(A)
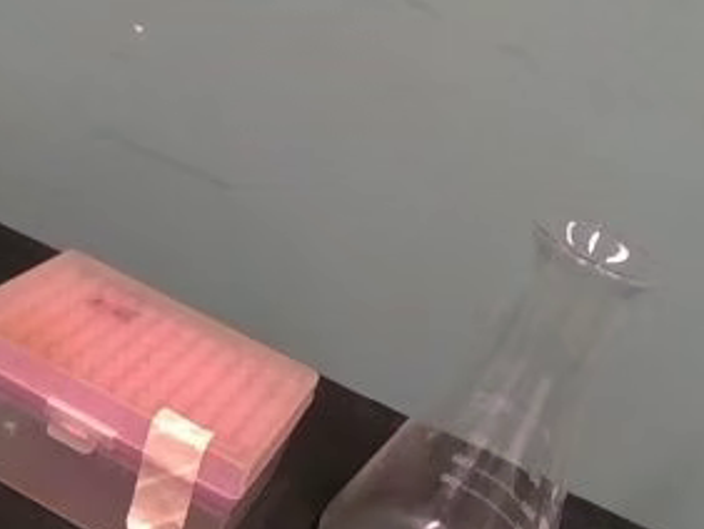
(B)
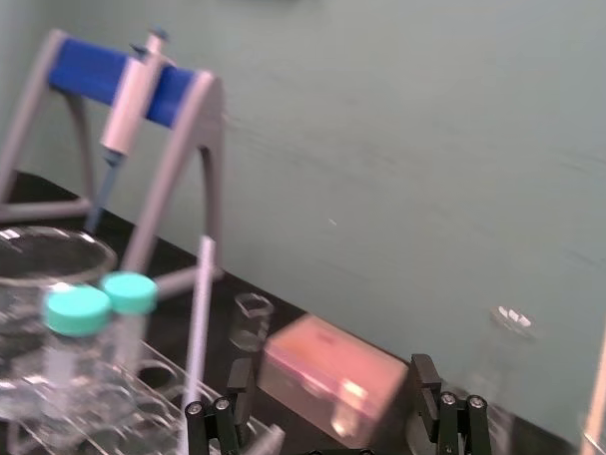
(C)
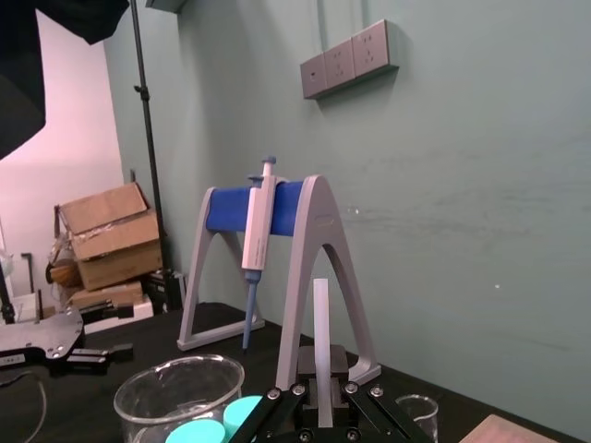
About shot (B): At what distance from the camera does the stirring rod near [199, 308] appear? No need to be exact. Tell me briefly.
Somewhere near 24 cm.
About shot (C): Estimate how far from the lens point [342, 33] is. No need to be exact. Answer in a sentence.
I'd say 83 cm.
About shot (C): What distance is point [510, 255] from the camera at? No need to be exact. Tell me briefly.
Roughly 62 cm from the viewpoint.
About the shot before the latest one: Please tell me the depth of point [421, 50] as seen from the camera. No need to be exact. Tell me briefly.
Roughly 67 cm.
